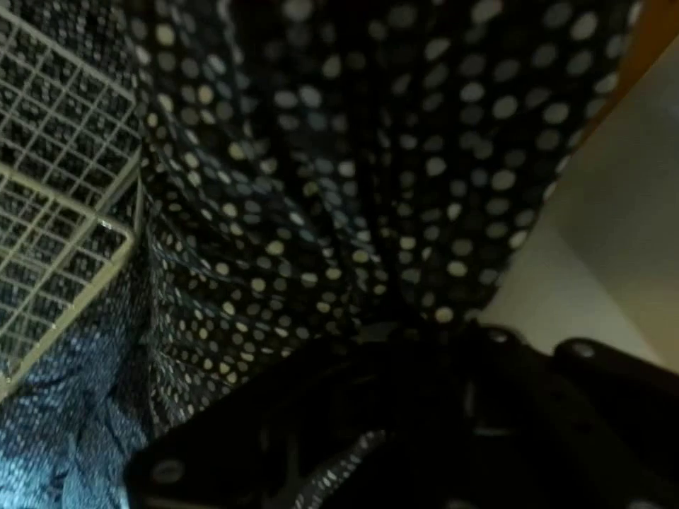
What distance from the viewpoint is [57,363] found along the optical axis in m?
0.91

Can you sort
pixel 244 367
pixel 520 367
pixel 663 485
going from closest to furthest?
pixel 663 485, pixel 520 367, pixel 244 367

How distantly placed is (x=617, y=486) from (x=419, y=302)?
0.232ft

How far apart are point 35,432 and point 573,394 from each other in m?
1.18

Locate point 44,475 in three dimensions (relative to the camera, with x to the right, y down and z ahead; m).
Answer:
(-0.645, 0.483, 1.116)

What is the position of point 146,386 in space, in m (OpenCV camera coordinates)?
(-0.342, 0.233, 0.908)

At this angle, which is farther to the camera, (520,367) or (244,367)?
(244,367)

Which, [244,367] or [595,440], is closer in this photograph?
[595,440]

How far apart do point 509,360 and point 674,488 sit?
0.04 metres

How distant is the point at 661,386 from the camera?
10.8 cm

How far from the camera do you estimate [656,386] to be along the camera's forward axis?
108 millimetres

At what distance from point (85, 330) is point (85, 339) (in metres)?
0.02

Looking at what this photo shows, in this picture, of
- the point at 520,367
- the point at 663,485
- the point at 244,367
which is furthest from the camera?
the point at 244,367

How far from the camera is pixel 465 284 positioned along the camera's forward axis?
13.2cm

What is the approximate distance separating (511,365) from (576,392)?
0.051 ft

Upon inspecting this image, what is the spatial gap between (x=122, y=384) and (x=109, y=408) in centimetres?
7.9

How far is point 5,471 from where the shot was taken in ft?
3.54

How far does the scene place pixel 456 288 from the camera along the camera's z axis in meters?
0.13

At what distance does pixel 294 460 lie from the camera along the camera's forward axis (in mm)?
108

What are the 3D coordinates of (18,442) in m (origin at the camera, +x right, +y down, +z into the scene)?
(-0.640, 0.375, 1.019)

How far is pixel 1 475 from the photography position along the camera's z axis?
1.09 m

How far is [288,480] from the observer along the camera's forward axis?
0.10 metres
